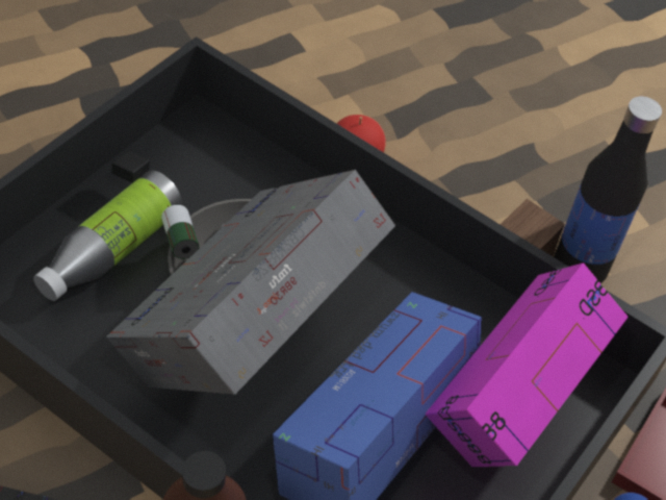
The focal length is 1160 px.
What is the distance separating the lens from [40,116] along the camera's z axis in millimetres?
1276

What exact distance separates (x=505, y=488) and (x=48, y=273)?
1.531 feet

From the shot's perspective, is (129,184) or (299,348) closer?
(299,348)

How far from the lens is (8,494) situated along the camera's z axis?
98.6 centimetres

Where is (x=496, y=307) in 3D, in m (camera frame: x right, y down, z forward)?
(0.165, 0.058, 1.162)

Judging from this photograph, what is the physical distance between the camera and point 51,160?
115.3cm

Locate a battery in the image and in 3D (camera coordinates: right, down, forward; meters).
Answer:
(180, 231), at (-0.144, -0.017, 1.098)

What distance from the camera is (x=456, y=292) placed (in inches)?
46.07

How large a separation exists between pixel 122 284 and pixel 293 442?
30.0 centimetres

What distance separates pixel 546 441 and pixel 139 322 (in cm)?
39.0

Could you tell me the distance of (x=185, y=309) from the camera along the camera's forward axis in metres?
0.939

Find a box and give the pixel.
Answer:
(375,404)

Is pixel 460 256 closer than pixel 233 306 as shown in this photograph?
No

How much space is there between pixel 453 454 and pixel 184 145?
45.5 cm

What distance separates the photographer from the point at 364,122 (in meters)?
1.234

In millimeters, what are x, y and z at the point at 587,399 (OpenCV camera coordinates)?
(244, 144, 1103)

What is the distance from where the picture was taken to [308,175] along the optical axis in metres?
1.251

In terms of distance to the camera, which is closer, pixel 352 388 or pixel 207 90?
pixel 352 388

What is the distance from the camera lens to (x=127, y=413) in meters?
1.055
